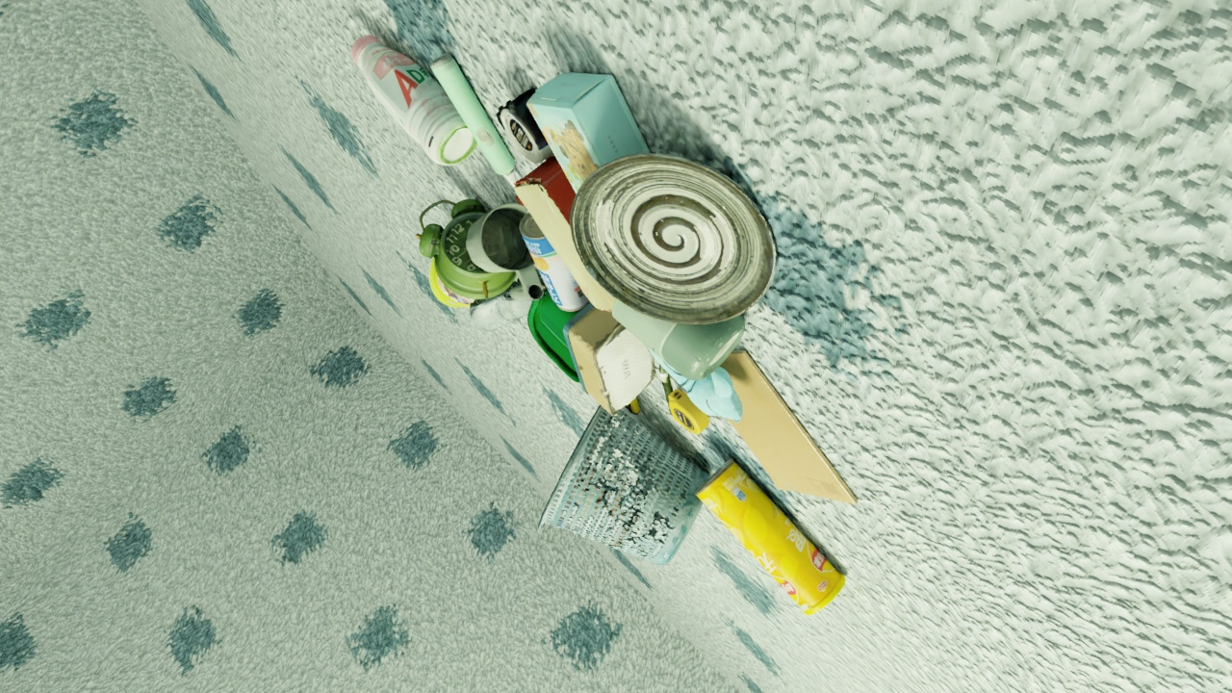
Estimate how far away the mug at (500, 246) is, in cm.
112.7
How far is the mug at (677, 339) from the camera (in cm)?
85.5
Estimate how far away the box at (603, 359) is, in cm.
109.4
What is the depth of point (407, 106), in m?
1.008
